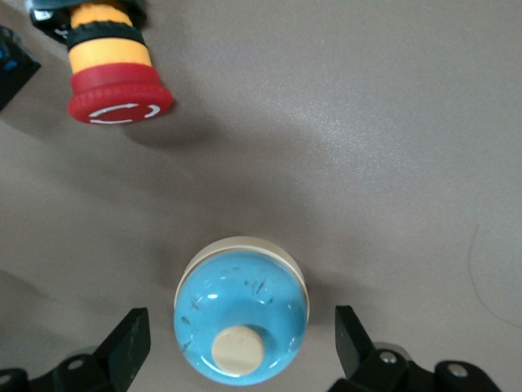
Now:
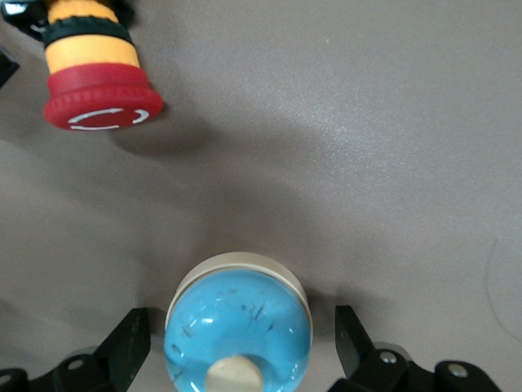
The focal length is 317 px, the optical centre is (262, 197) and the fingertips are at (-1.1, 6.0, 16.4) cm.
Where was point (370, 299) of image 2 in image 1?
[363, 280]
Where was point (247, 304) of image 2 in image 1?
[249, 280]
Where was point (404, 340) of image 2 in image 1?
[397, 325]
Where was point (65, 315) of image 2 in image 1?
[79, 300]
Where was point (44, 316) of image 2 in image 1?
[59, 302]
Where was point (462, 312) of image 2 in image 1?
[447, 292]
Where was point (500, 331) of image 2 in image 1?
[482, 309]
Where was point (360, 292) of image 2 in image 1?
[353, 274]
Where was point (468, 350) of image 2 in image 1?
[455, 330]
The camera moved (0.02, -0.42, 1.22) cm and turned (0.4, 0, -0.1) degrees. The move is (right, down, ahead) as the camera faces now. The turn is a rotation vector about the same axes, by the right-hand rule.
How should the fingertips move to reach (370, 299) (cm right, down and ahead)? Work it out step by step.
Match in image 1: (363, 280)
Lens distortion: small
Without the rotation = (363, 280) rotated by (-0.4, 0, 0.1) degrees = (363, 283)
Disparity in y = 283 - 299 = -16 px
Pixels from centre = 283 - 197 = 86 px
Depth = (focal length * move down - pixels from centre * move ahead) / disparity = (317 * (-0.42) - 86 * 1.22) / (-16) = (-133.14 - 104.92) / (-16) = -238.06 / (-16) = 14.9 cm
Right of the camera = (x - centre x) * depth / focal length = (370 - 262) * 14.9 / 317 = 5.1 cm
Down from the camera = (y - centre y) * depth / focal length = (299 - 197) * 14.9 / 317 = 4.8 cm
Offset = (right, down, depth) - fingertips = (5.1, 4.8, 14.9) - (-1.1, 6.0, 16.4) = (6.2, -1.2, -1.5) cm
Between the fingers? no
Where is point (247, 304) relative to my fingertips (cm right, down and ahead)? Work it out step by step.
Match in image 1: (249, 280)
Lens distortion: small
Without the rotation = (249, 280) rotated by (-0.4, 0, 0.1) degrees = (249, 282)
Disparity in y = 282 - 304 = -22 px
Pixels from centre = 282 - 197 = 85 px
Depth = (focal length * move down - pixels from centre * move ahead) / disparity = (317 * (-0.42) - 85 * 1.22) / (-22) = (-133.14 - 103.7) / (-22) = -236.84 / (-22) = 10.8 cm
Right of the camera = (x - centre x) * depth / focal length = (247 - 262) * 10.8 / 317 = -0.5 cm
Down from the camera = (y - centre y) * depth / focal length = (304 - 197) * 10.8 / 317 = 3.6 cm
Offset = (right, down, depth) - fingertips = (-0.5, 3.6, 10.8) - (-1.1, 6.0, 16.4) = (0.6, -2.4, -5.6) cm
Between the fingers? no
